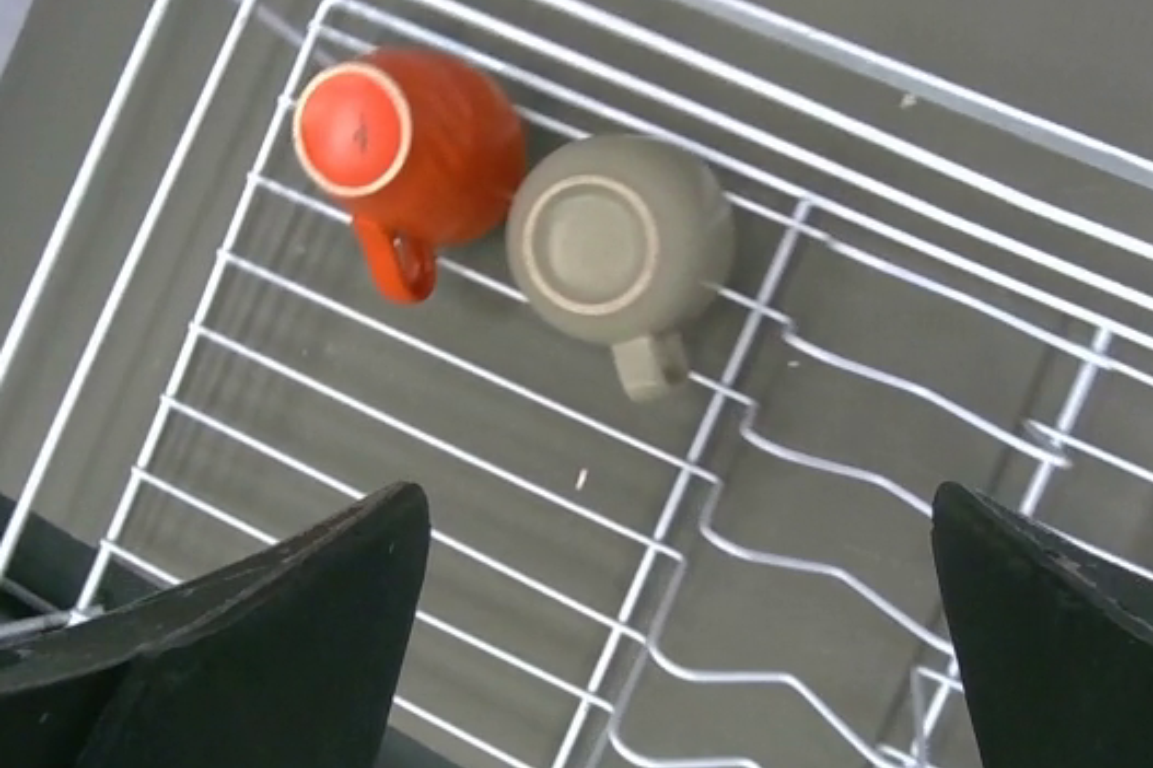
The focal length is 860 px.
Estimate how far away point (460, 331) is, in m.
0.326
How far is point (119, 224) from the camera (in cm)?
33.7
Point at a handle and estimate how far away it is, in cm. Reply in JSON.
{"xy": [653, 366], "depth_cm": 25.7}
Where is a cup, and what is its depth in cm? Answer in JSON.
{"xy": [410, 136], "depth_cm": 24.5}
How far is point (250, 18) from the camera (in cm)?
33.5
